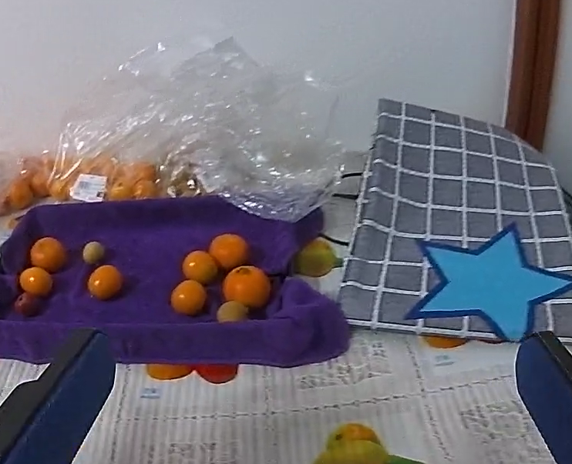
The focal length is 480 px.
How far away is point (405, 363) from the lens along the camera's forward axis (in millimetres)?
380

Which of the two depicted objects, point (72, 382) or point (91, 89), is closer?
point (72, 382)

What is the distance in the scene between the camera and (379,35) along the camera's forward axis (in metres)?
0.632

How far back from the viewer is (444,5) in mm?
608

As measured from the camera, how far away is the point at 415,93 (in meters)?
0.685

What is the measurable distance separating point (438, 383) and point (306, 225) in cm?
23.0

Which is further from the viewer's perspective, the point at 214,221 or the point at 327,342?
the point at 214,221

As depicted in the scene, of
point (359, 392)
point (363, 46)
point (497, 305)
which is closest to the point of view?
point (359, 392)

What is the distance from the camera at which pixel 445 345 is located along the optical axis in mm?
392

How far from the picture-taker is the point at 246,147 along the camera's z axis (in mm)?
573

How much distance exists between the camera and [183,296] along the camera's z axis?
42.8 cm

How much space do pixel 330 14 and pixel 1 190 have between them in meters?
0.530

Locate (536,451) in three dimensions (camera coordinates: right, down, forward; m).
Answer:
(0.183, 0.168, 0.292)

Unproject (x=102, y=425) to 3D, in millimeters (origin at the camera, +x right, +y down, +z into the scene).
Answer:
(-150, 159, 344)

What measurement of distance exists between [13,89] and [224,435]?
61.5 centimetres

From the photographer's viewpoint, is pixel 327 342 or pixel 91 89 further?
pixel 91 89

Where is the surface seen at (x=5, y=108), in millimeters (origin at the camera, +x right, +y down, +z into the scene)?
(-456, -190, 653)

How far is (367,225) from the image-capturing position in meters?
0.486

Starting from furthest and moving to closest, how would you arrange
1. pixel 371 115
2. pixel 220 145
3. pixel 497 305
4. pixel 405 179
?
pixel 371 115 > pixel 220 145 > pixel 405 179 > pixel 497 305

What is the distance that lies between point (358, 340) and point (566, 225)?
10.35 inches

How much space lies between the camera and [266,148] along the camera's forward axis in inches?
22.23

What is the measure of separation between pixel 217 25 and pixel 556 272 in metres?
0.531

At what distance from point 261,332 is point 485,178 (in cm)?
31.6
